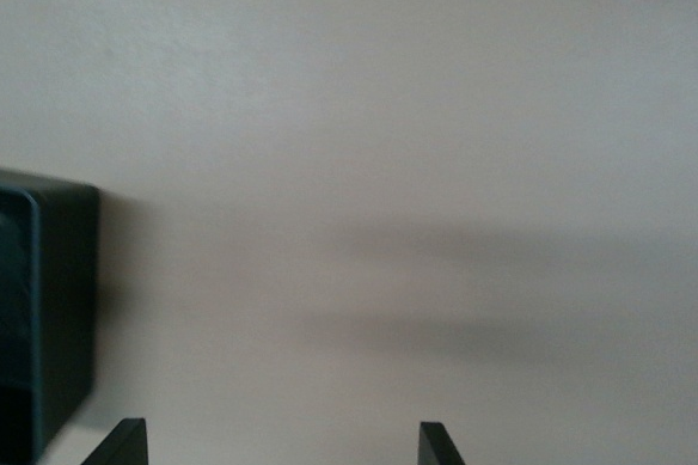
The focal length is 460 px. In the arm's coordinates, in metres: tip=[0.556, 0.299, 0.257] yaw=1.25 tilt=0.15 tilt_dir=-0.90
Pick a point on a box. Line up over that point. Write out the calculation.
Box: at (5, 323)
Where the gripper would land: (327, 261)
Offset right in the image: about -0.319 m
Offset up in the image: about -0.063 m
Image right, in the arm's axes = (cos(yaw), sin(yaw)) = (cos(1.25), sin(1.25)) = (0.315, 0.949)
Image up, in the arm's axes = (-sin(yaw), cos(yaw)) = (-0.949, 0.315)
Move = offset right * image right + offset up * image up = -0.319 * (0.315, 0.949) + (-0.063) * (-0.949, 0.315) = (-0.041, -0.323) m
Goal = tip + move = (0.556, 0.299) + (-0.041, -0.323) = (0.515, -0.024) m
Distance to move = sqrt((-0.041)^2 + (-0.323)^2) = 0.326 m
Already lined up (within 0.02 m)? 0.326 >= 0.02, so no
